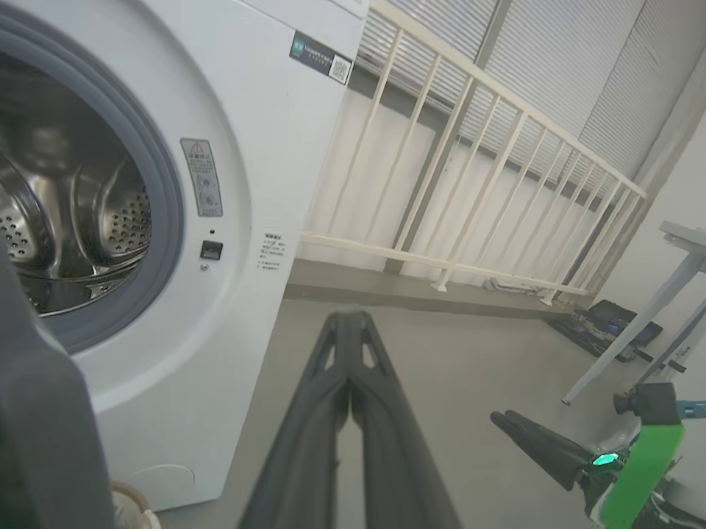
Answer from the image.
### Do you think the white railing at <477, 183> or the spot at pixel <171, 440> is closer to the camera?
spot at pixel <171, 440>

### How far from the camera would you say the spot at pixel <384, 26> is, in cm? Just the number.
114.8

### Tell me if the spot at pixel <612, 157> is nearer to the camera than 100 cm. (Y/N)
N.

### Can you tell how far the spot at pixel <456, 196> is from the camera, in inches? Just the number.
62.1

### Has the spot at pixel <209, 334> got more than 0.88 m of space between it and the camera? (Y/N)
N.

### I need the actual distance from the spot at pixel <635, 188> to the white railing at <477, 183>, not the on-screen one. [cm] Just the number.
125.3

